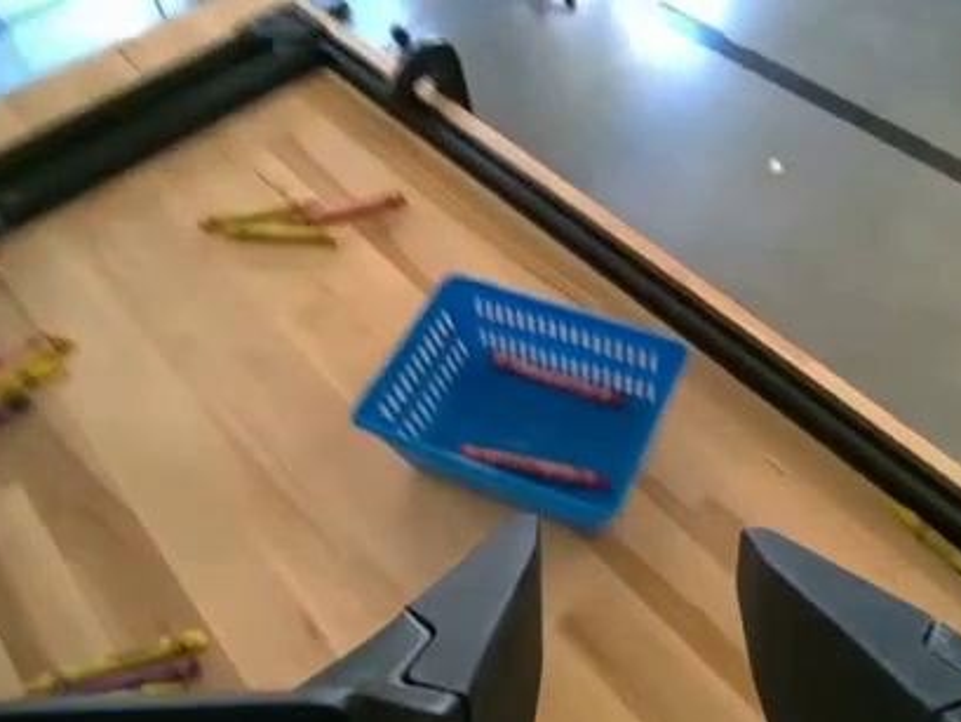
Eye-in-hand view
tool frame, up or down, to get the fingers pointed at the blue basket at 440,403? Go down.
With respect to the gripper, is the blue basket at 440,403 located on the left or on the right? My answer: left.
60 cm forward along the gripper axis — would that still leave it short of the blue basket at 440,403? nope
